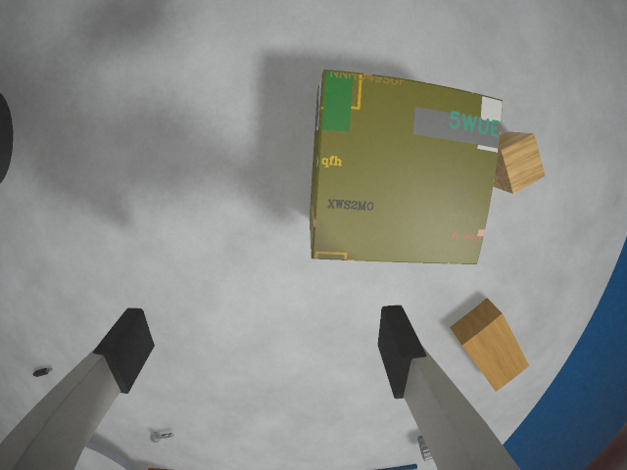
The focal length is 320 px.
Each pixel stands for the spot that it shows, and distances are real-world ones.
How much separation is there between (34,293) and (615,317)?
271.2cm

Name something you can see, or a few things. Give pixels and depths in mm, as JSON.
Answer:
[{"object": "block", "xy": [491, 344], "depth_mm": 206}, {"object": "box", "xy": [401, 169], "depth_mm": 124}, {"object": "plug", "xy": [42, 372], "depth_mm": 234}, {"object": "bolt", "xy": [157, 436], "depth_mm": 258}]

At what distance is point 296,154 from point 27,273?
262 mm

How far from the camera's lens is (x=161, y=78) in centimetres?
16.5

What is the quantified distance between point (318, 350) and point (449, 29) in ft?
0.792

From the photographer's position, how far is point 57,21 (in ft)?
0.466

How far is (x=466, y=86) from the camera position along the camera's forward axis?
171 mm

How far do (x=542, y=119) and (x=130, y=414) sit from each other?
454 millimetres

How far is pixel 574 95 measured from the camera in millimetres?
170

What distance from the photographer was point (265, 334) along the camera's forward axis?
8.79 inches

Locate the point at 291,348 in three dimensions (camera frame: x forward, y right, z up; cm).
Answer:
(22.8, -1.6, -8.5)

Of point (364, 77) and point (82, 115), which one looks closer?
point (364, 77)

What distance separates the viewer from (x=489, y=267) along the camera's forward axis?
212mm

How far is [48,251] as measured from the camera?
7.80 inches

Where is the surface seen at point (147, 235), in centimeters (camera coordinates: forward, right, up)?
(19.7, -11.3, 0.0)

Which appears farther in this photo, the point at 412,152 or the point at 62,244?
the point at 62,244

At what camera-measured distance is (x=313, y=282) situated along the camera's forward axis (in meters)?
0.211

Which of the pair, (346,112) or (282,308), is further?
(282,308)
